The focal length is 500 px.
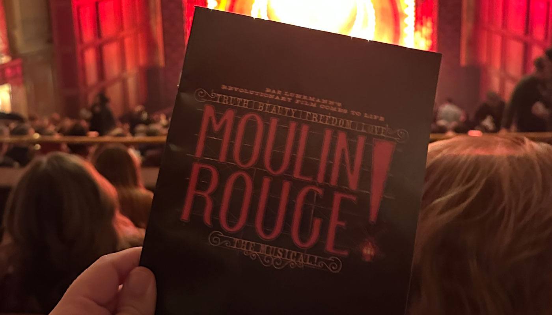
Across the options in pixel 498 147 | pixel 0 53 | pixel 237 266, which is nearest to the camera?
pixel 237 266

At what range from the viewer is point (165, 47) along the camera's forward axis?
2.33 metres

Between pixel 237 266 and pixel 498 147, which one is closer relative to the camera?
pixel 237 266

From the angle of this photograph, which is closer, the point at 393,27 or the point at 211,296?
the point at 211,296

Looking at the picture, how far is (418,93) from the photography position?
0.34 m

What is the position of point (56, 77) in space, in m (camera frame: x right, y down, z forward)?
(-0.92, -0.34, 2.12)

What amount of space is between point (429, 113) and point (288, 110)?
0.31ft

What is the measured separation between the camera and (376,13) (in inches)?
99.5

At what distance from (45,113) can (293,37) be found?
79.2 inches

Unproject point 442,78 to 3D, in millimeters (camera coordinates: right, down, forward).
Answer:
(835, -394, 2521)

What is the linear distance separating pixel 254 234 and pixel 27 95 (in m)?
2.03

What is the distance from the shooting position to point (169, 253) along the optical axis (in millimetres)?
336

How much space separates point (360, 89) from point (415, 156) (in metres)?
0.06

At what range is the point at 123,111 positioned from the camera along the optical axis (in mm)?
2229

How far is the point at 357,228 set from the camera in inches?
13.2

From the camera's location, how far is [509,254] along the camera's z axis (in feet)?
1.22

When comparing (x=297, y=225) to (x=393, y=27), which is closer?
(x=297, y=225)

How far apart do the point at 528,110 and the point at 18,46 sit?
2.17 metres

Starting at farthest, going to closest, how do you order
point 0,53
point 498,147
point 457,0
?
point 457,0
point 0,53
point 498,147

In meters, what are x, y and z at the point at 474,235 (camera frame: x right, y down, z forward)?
(0.15, 0.06, 0.38)

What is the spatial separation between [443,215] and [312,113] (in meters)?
0.13

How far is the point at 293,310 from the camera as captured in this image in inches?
13.2

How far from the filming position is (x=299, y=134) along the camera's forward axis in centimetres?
34
